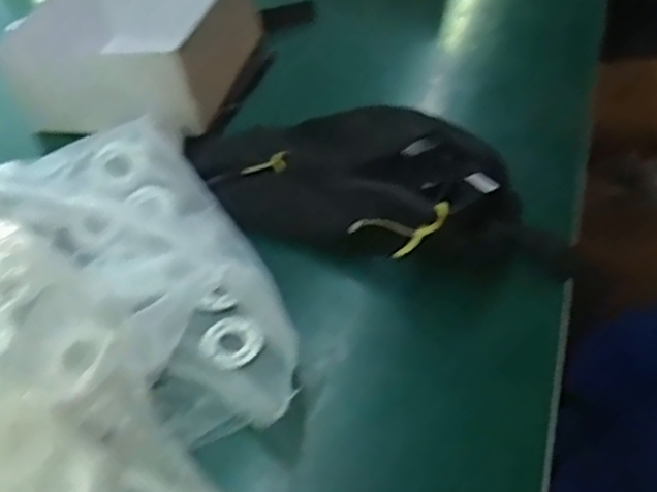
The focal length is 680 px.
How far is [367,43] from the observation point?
0.97m

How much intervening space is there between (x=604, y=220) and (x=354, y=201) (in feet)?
3.05

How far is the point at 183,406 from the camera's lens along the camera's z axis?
48.2 cm

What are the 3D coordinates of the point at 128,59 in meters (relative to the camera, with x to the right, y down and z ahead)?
(-0.192, -0.179, 0.657)

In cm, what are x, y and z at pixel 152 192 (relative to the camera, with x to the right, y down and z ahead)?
(-15.2, -4.6, 59.0)

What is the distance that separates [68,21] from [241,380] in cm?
62.7

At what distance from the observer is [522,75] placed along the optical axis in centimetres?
79.9

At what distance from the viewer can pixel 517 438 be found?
0.58m

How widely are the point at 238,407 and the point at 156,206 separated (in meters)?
0.20

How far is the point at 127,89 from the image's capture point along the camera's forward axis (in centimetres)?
67.4

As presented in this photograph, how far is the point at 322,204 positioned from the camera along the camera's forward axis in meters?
0.58

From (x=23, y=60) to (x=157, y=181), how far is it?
19.10 inches

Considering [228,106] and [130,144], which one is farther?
[228,106]

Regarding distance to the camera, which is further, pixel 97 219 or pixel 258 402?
pixel 97 219

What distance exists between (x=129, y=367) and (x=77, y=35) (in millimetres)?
597

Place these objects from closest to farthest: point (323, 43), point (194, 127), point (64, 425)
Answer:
point (64, 425) < point (194, 127) < point (323, 43)

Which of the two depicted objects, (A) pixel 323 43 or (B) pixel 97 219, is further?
(A) pixel 323 43

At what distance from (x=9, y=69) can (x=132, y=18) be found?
25.4 centimetres

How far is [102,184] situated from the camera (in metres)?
0.60

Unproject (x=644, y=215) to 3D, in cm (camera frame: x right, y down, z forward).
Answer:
(61.0, -5.9, 132.3)

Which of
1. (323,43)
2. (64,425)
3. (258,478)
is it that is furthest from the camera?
(323,43)

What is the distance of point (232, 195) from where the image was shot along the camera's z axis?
24.50 inches

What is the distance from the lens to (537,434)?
1.904 feet
